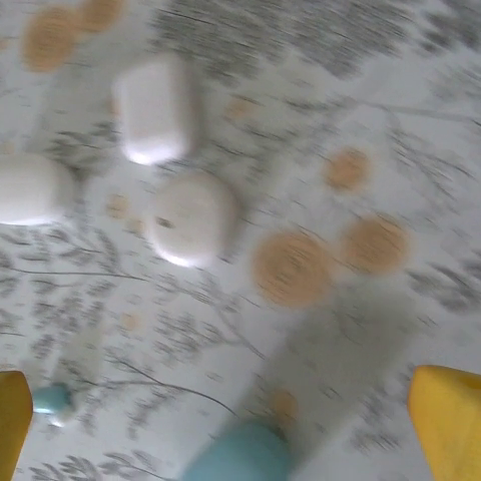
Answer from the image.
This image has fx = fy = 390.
Which horizontal direction in the frame leads the light-blue capsule to the case at [155, 108]?
left

For the case at [155, 108] to reach the light-blue capsule, which vertical direction in the image does it need to move?
down

Is the round white disc narrow enough to fit between gripper fingers opened all the way to 70 mm? (yes/no)
yes

Relative to the case at [155, 108], where is the round white disc at [190, 217] along the camera's left/right, up/down and forward/back axes?
19 mm right / 58 mm down / 11 mm back

